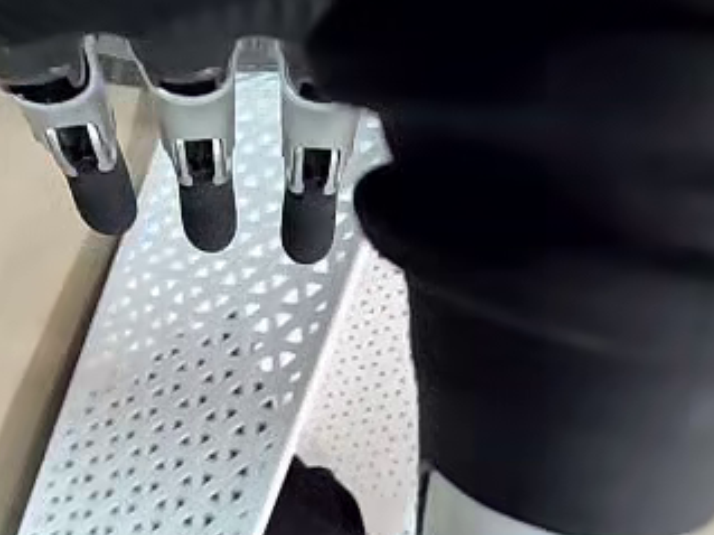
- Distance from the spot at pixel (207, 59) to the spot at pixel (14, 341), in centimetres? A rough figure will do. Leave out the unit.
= 21
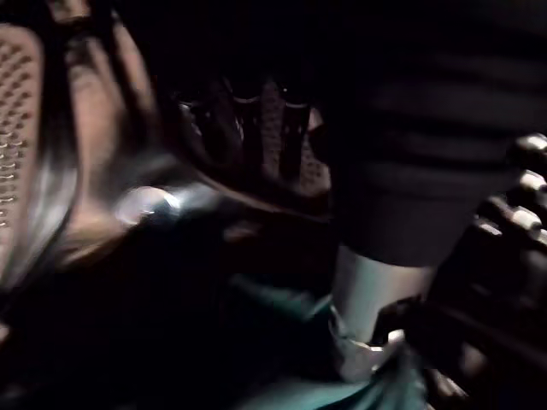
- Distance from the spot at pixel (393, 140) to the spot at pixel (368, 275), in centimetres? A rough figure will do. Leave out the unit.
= 4
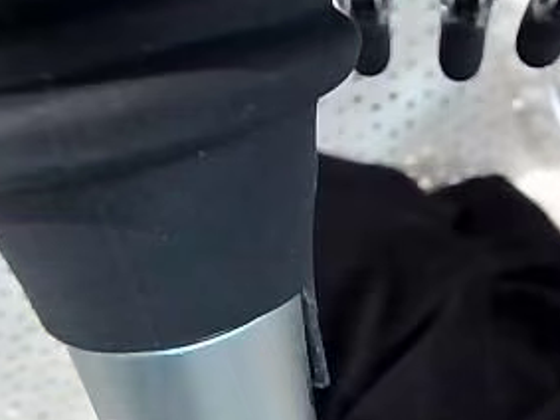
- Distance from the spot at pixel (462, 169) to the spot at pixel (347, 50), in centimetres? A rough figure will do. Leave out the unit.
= 24
